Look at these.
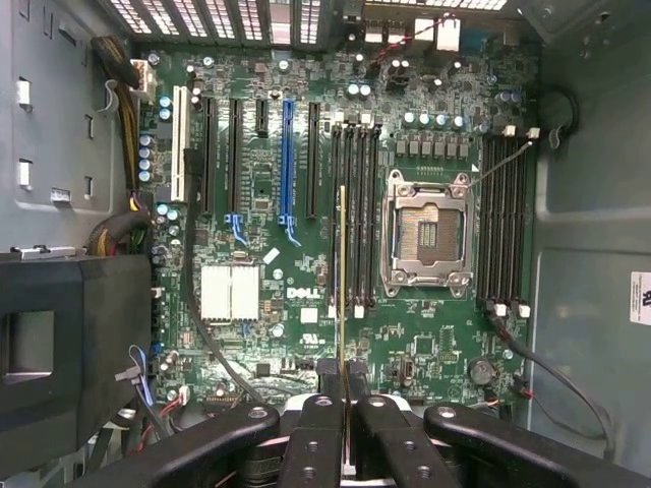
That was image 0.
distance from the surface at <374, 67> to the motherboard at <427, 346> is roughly 9 inches
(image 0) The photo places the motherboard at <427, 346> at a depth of 13 inches.
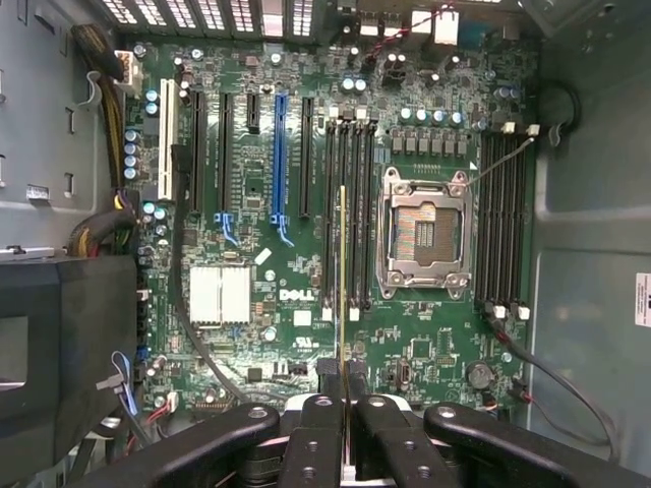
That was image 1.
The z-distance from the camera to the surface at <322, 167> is 12 inches.
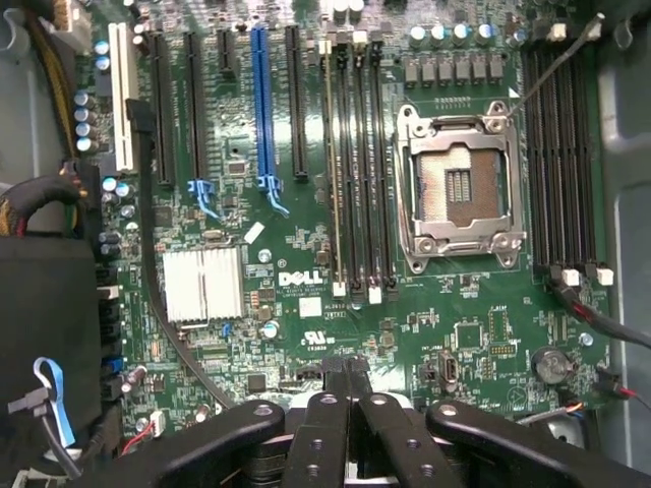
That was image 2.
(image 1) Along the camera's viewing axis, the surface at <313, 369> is 12 inches out.
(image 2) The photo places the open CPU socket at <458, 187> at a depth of 10 inches.
